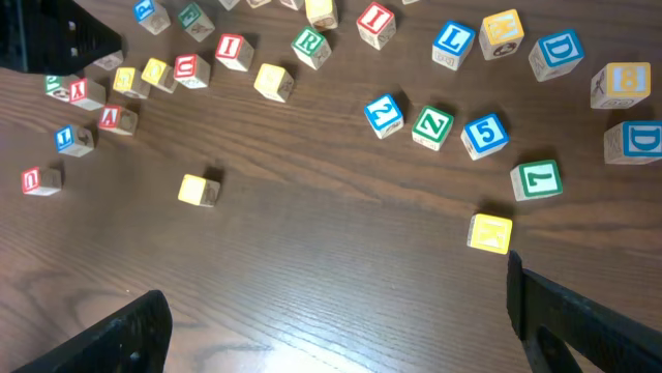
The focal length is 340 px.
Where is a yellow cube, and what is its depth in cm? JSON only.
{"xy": [490, 228], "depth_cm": 29.5}
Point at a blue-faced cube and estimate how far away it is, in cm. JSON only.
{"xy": [383, 110], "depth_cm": 33.5}
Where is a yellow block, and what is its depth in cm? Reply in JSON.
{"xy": [504, 29], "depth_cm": 31.7}
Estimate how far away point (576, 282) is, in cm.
29.7
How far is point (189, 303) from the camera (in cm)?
39.6
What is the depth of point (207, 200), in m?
0.39
